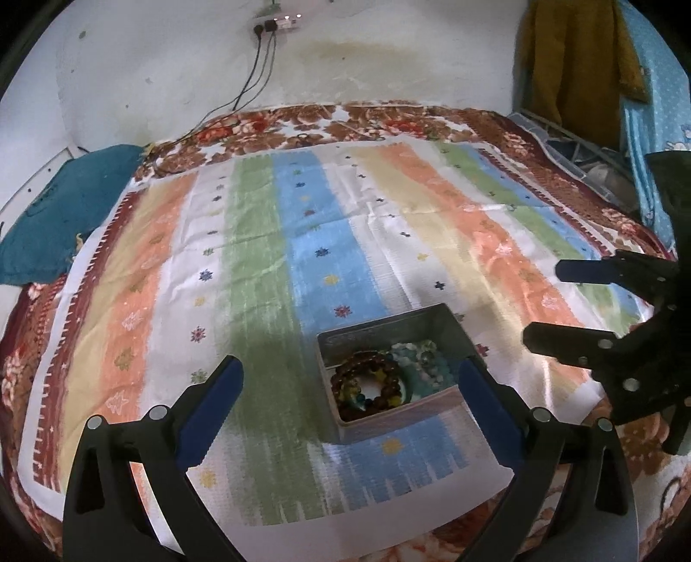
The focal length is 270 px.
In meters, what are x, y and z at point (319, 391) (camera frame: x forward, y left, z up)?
(0.260, 0.032, -0.111)

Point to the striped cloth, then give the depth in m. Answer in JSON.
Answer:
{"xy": [268, 259], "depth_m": 0.400}

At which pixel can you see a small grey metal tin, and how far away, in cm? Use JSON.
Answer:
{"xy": [388, 417], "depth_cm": 19.2}

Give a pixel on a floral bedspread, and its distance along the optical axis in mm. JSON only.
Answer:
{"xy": [345, 121], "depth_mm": 820}

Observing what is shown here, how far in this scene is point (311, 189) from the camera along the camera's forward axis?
54.0cm

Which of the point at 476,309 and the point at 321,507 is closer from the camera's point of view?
the point at 321,507

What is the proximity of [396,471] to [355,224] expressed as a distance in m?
0.379

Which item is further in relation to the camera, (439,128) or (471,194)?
(439,128)

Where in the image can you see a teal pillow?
(64, 215)

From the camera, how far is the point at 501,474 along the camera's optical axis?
0.575 feet

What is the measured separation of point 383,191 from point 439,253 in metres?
0.205

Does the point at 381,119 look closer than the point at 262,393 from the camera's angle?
No

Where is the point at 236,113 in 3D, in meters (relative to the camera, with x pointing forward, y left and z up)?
(0.784, 0.432, 0.651)

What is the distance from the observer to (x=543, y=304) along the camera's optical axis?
345 mm

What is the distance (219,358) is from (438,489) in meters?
0.269

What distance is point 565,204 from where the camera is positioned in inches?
24.08

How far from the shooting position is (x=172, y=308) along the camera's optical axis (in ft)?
1.047

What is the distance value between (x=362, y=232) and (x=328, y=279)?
0.377 feet

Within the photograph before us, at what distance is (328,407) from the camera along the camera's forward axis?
0.813ft

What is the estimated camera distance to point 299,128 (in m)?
0.794

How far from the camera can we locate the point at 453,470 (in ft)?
0.624
